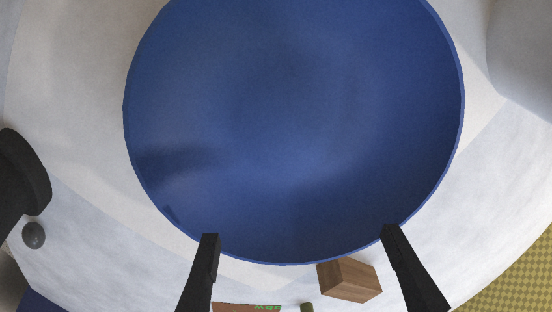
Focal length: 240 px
<question>Tell me the along-axis distance from the gripper's tips to the ball at pixel (33, 235). (Unit: millimetres)</question>
<answer>20 mm</answer>
<question>depth of the block at pixel (348, 280)
[A] 178 mm [B] 86 mm</question>
<answer>A</answer>
<question>Am I, at my fingertips, closer than 100 mm to the cap at pixel (306, 307)?
[A] Yes [B] No</question>
<answer>B</answer>
